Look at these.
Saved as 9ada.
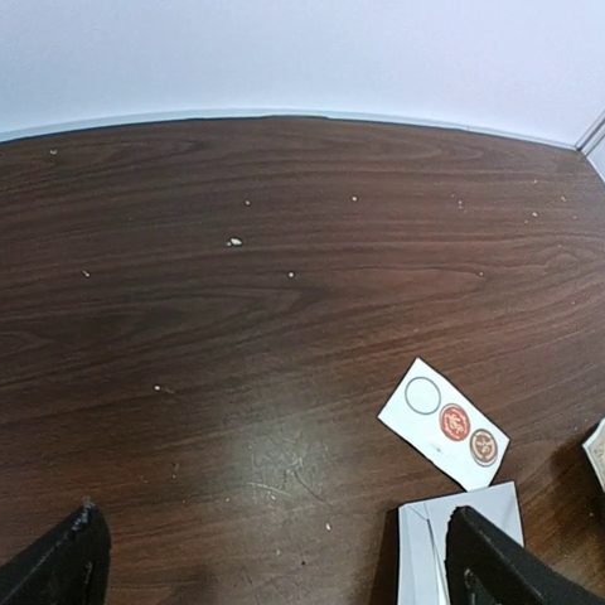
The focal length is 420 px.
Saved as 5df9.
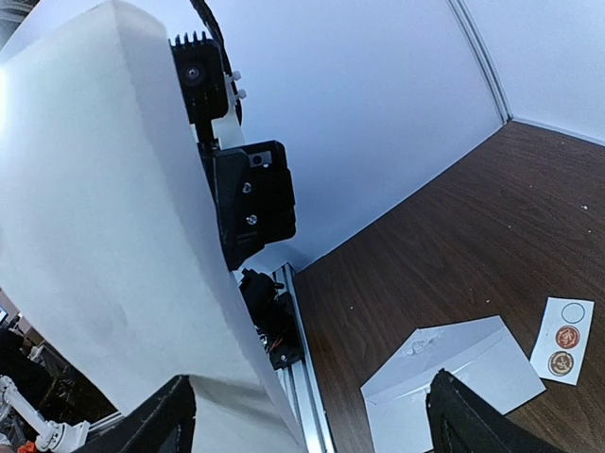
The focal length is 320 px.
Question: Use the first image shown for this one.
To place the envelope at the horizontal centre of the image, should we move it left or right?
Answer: left

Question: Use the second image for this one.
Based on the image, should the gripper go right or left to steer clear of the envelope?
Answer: left

